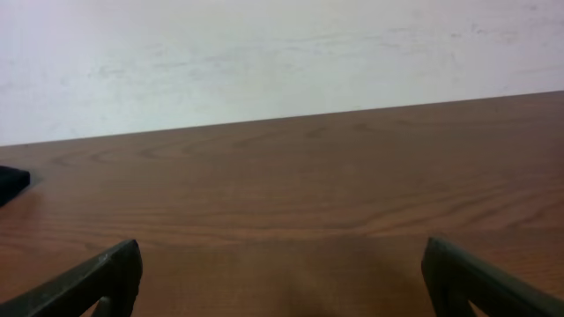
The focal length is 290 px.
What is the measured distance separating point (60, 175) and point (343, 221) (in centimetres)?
51.8

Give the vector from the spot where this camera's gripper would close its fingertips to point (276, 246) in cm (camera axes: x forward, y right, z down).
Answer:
(22.4, -0.3, 6.4)

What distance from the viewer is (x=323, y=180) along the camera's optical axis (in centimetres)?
41.0

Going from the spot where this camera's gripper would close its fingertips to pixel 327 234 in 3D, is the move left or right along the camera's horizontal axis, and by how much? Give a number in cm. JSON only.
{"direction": "right", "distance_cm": 5.5}

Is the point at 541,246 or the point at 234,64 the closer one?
the point at 541,246

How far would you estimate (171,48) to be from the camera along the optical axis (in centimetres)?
53.8

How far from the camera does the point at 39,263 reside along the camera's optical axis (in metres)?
0.340

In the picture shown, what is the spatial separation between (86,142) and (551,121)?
0.901 metres

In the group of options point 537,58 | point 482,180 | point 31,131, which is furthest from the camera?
point 31,131

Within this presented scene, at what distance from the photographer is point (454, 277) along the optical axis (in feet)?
0.259

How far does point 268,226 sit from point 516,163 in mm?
352

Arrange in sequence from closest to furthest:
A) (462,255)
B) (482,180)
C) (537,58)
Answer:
1. (462,255)
2. (482,180)
3. (537,58)

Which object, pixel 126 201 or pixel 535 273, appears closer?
pixel 535 273

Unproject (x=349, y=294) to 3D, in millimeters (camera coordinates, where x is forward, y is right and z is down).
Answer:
(259, 64, 125)

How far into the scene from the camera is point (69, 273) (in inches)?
2.71

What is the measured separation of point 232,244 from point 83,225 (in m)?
0.226

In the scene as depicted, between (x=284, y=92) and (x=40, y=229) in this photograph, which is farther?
(x=284, y=92)

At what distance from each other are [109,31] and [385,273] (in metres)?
0.604

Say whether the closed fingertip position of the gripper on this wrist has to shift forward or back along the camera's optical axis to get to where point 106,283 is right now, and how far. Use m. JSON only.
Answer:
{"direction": "back", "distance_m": 0.018}

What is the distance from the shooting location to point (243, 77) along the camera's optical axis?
0.553 m

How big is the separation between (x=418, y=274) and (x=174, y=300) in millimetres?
235

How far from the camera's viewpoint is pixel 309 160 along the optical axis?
0.461 metres

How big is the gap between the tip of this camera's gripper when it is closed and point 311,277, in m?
0.204

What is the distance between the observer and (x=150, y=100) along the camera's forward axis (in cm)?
59.7

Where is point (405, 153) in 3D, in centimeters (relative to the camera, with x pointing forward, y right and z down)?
(44.4, 19.7, -0.6)

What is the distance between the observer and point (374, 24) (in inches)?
19.15

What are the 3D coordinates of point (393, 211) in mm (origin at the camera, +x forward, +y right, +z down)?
(341, 136, 65)
